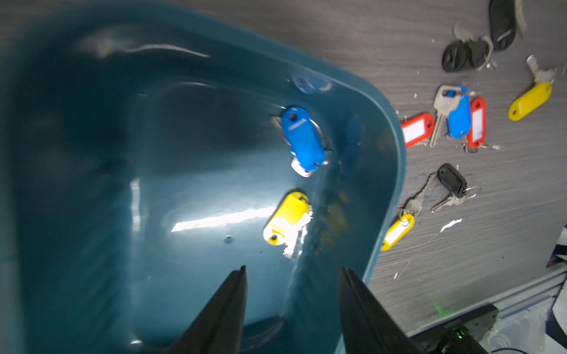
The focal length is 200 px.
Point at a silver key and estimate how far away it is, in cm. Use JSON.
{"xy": [412, 208], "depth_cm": 21.2}
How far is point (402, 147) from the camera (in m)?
0.100
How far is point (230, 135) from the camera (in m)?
0.136
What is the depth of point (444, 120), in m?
0.189
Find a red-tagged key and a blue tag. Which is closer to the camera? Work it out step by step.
Red-tagged key: pixel (418, 127), depth ≈ 18.2 cm
Blue tag: pixel (298, 128), depth ≈ 14.0 cm
Compare the depths: 14.0 < 18.2
Closer: blue tag
